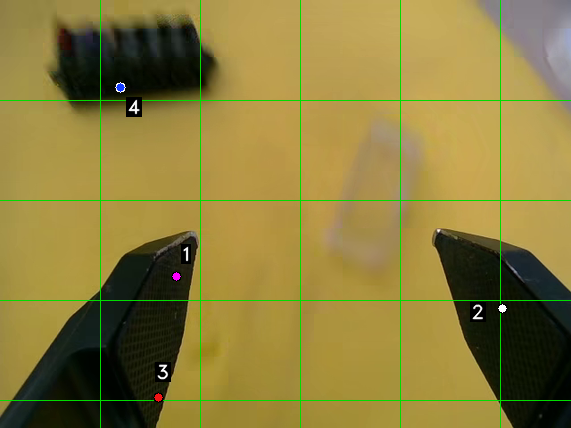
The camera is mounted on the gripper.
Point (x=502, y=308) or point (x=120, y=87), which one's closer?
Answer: point (x=502, y=308)
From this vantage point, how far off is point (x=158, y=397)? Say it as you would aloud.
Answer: three inches
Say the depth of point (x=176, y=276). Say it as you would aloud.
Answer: three inches
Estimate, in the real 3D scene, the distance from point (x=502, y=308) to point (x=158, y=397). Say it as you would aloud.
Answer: three inches
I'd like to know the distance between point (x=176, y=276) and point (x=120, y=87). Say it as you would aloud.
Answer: seven inches
